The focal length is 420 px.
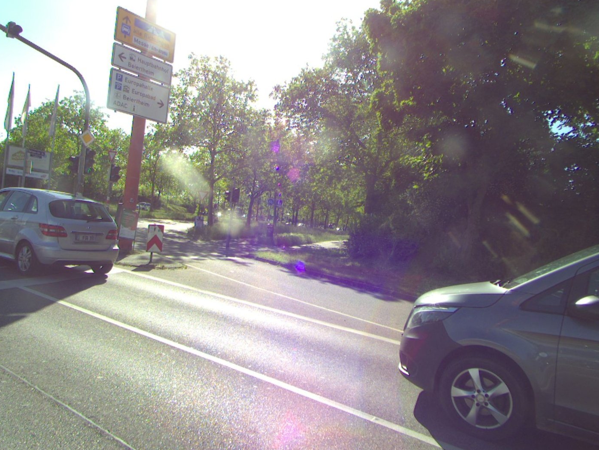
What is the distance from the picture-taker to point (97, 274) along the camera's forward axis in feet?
29.1

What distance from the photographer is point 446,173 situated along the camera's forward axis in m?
13.0

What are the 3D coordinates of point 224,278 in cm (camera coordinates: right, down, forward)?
(-197, 136, 1096)

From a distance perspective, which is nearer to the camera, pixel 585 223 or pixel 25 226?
pixel 25 226

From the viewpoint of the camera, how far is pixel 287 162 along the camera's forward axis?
103ft

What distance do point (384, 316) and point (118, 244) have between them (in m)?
5.64

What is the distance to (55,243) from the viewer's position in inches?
290

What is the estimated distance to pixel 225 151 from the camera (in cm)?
3525

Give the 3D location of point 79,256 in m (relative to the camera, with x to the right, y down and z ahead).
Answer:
(-4.08, 0.56, 7.65)

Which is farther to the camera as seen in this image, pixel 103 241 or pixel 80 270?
pixel 80 270

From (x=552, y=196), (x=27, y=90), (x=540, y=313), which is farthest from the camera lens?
(x=27, y=90)

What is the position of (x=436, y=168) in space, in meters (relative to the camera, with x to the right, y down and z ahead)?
(4.59, -1.81, 14.46)

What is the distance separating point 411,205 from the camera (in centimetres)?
2047

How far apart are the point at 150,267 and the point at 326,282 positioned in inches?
207

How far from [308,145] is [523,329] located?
3088cm

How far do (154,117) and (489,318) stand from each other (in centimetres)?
1215

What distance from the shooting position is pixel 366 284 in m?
12.9

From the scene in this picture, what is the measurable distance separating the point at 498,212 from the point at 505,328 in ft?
48.6

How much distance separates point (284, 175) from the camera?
3104 centimetres

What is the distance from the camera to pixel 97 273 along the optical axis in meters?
9.06

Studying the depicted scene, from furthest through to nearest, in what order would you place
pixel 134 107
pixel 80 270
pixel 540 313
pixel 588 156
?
pixel 134 107 → pixel 588 156 → pixel 80 270 → pixel 540 313

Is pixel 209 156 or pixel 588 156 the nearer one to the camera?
pixel 588 156

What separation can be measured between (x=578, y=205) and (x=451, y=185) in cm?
472
